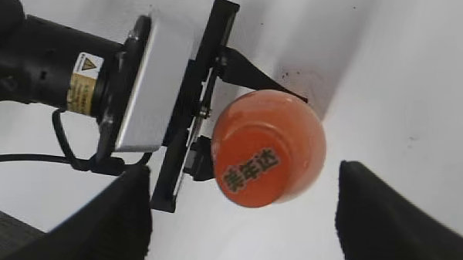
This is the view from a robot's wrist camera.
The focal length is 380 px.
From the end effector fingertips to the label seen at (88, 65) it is 17.1 cm.
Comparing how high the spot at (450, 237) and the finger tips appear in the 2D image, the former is lower.
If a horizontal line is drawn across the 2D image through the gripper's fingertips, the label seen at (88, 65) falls above it.
